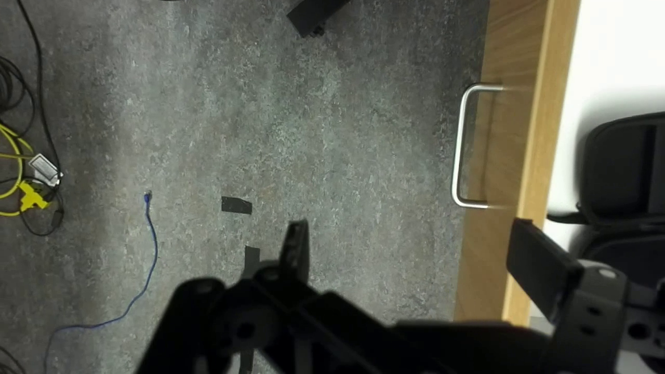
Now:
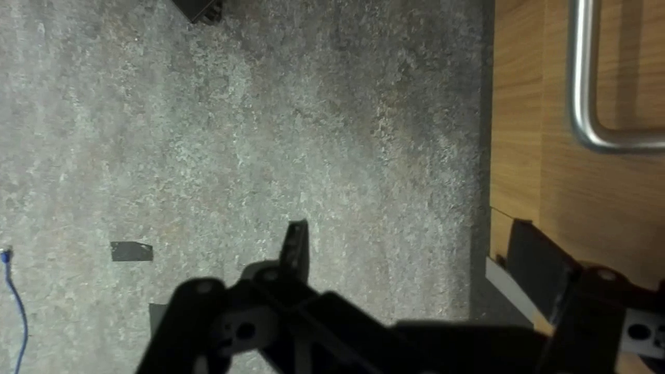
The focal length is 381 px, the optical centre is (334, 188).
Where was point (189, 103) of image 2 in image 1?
[290, 96]
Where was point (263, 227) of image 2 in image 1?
[337, 199]
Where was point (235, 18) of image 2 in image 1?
[333, 33]
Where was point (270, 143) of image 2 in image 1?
[350, 134]
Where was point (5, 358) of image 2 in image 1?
[140, 271]
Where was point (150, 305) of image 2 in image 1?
[246, 247]
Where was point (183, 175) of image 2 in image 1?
[280, 152]
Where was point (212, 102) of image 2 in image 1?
[309, 97]
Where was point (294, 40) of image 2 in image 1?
[379, 53]
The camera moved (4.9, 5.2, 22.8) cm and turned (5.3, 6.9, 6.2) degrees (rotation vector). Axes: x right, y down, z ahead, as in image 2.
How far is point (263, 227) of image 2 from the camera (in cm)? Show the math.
Match in image 1: (337, 199)
Lens distortion: small
With the camera's turn undone = (337, 199) rotated by (-5.3, -6.9, -6.2) degrees = (294, 237)
Shift in x = 294 - 263 = 31 px
Pixels from centre = 294 - 334 = -40 px
Depth = (focal length * move right - pixels from centre * move ahead) / shift = (381 * 4.9 - (-40) * 22.8) / 31 = (1866.9 - (-912)) / 31 = 2778.9 / 31 = 89.6 cm
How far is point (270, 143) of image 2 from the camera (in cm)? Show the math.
Match in image 1: (350, 134)
Lens distortion: small
With the camera's turn undone = (350, 134) rotated by (-5.3, -6.9, -6.2) degrees = (300, 171)
Shift in x = 300 - 270 = 30 px
Pixels from centre = 300 - 334 = -34 px
Depth = (focal length * move right - pixels from centre * move ahead) / shift = (381 * 4.9 - (-34) * 22.8) / 30 = (1866.9 - (-775.2)) / 30 = 2642.1 / 30 = 88.1 cm
